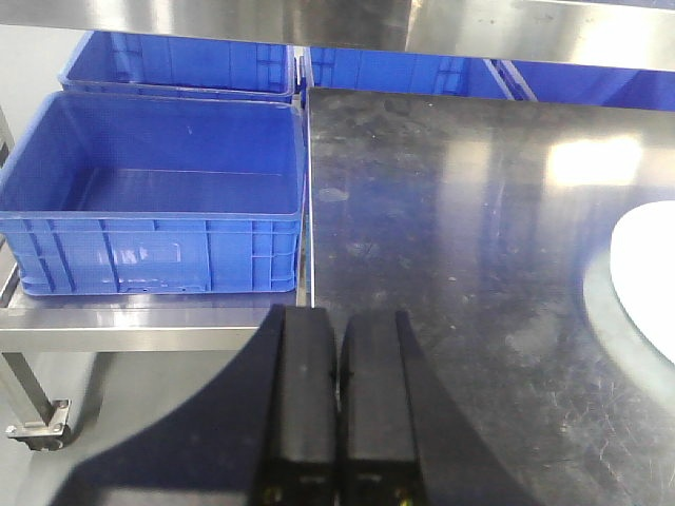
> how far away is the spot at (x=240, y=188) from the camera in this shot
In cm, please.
around 100.1 centimetres
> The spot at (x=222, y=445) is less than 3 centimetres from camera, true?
no
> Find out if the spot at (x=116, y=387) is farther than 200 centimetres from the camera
no
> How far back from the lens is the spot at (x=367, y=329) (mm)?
around 108 millimetres
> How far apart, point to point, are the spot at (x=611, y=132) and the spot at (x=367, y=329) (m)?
around 0.498 metres
